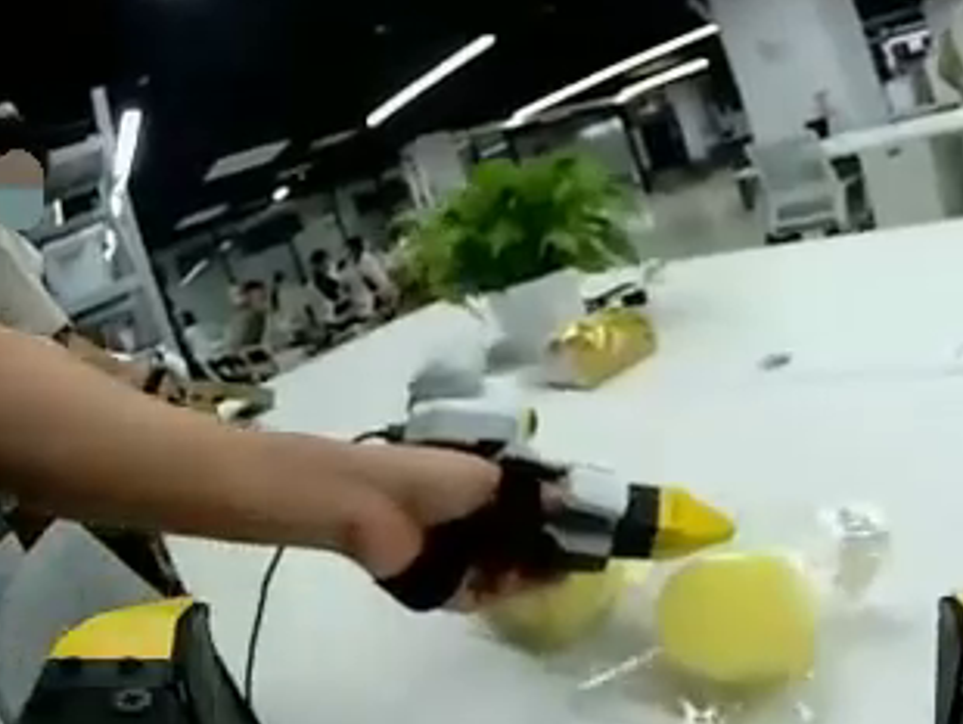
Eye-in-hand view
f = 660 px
### 200 mm wide hole, the potted plant pass or not
No

### Would you say the potted plant or the paler yellow-green block near (548, 613) is farther from the camera?
The potted plant

### Say the depth of the round yellow block near (743, 626).
280 mm

